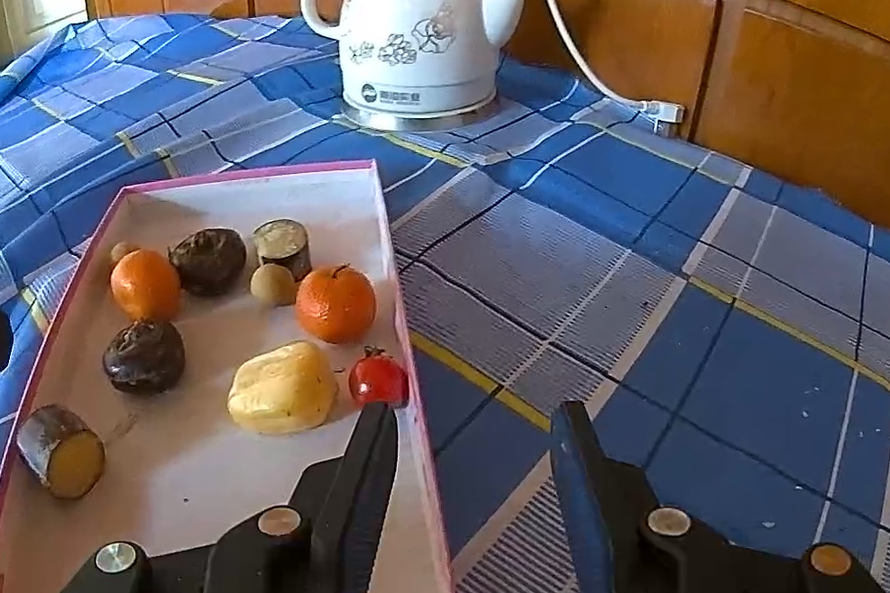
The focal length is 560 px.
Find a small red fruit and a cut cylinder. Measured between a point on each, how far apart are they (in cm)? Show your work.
Small red fruit: at (378, 378), depth: about 23.5 cm
Cut cylinder: at (284, 248), depth: about 29.9 cm
Difference across the image: about 8.7 cm
Depth difference = 29.9 - 23.5 = 6.4 cm
Straight-line distance = sqrt(difference across the image^2 + depth difference^2) = sqrt(8.7^2 + 6.4^2) = 10.8 cm
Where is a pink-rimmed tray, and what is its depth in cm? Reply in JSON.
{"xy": [435, 540], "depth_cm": 17.6}
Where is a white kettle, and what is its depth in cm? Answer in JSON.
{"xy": [416, 26], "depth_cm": 42.8}
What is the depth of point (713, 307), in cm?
32.7
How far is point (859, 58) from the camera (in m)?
0.391
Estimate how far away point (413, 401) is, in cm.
22.7
